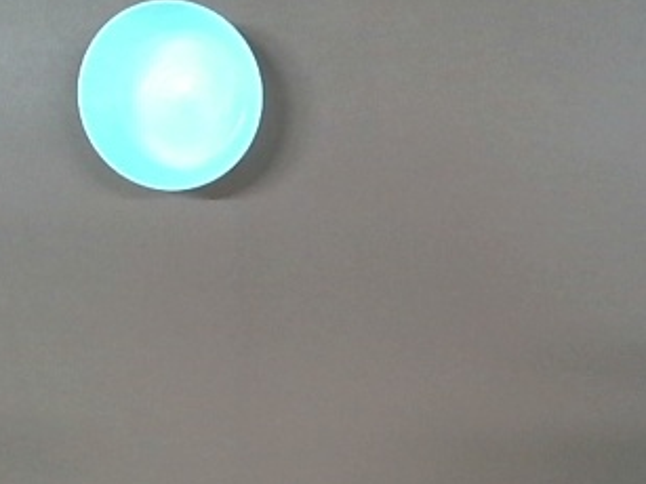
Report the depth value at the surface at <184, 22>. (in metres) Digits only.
0.538
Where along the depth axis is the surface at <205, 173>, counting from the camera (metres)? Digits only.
0.543
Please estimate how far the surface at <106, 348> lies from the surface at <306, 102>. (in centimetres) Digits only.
22.8
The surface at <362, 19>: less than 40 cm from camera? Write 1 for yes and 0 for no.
0
